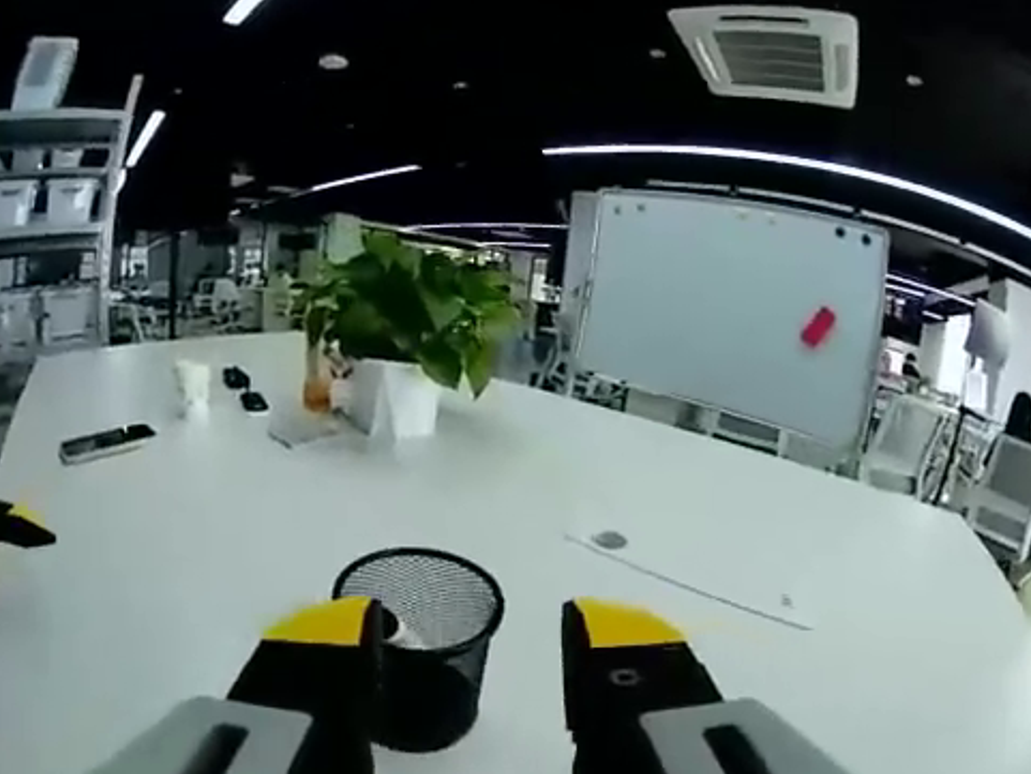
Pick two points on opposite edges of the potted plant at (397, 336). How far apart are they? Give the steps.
True size: about 34.6 cm
Edge pixels: (301, 300), (492, 373)
Size in pixels = sqrt((492 - 301)^2 + (373 - 300)^2) = 204 px
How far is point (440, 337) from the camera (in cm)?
65.0
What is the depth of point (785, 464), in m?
0.741
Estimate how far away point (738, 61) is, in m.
1.501
